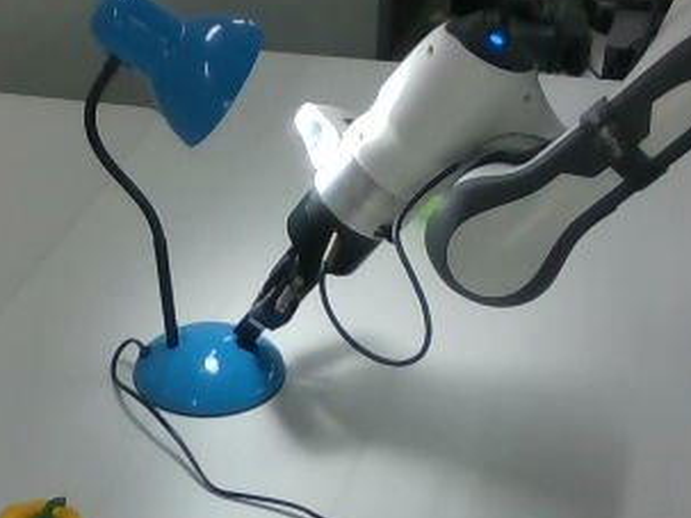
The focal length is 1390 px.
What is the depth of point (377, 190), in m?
1.079
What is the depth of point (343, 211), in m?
1.102
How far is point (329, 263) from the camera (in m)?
1.143
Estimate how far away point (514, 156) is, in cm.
101.8
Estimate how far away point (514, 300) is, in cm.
101.0
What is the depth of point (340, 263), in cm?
114.4
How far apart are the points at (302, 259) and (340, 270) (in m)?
0.034
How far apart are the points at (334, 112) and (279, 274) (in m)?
0.142
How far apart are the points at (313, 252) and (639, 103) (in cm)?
30.7
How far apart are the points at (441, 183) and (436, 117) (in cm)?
7.2
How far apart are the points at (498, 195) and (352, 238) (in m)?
0.175
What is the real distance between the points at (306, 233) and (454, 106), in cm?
17.3
